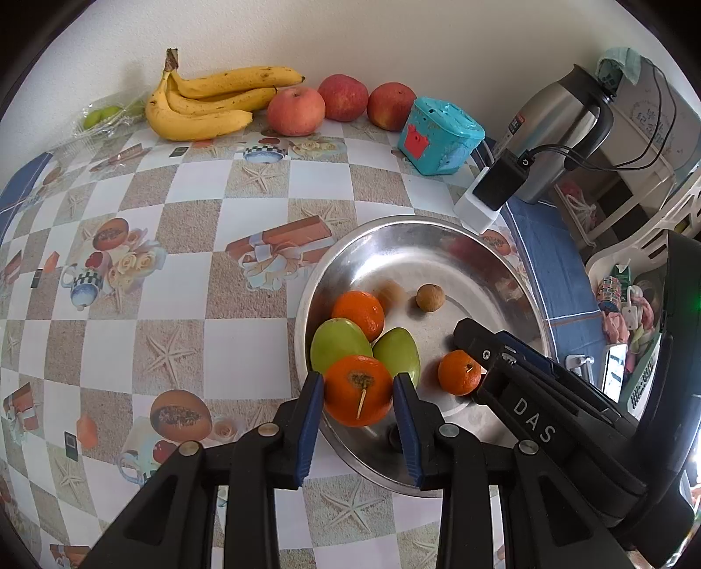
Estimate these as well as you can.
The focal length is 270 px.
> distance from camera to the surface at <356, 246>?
Its depth is about 20.9cm.
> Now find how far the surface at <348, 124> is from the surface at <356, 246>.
The distance is about 24.3cm.
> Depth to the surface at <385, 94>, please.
About 28.6cm.
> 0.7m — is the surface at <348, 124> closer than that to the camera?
yep
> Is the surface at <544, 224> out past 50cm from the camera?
nope
